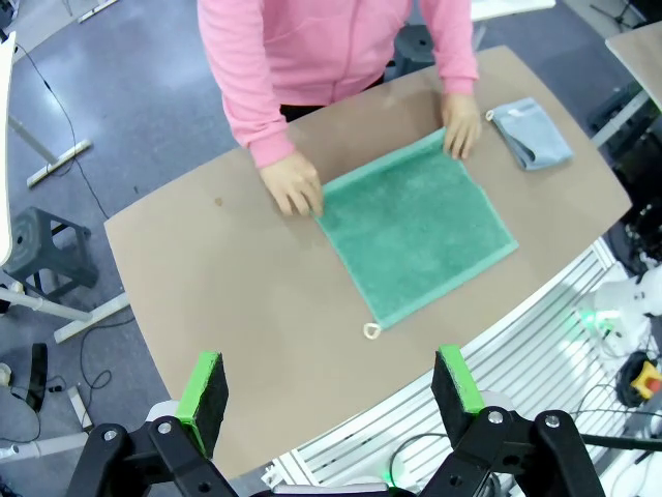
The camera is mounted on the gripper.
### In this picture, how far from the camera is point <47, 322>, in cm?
153.6 cm

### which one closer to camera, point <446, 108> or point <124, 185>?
point <446, 108>

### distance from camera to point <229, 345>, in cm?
66.9 cm

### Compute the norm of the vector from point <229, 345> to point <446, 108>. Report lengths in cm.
66.9 cm

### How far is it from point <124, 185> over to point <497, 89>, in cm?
175.1 cm

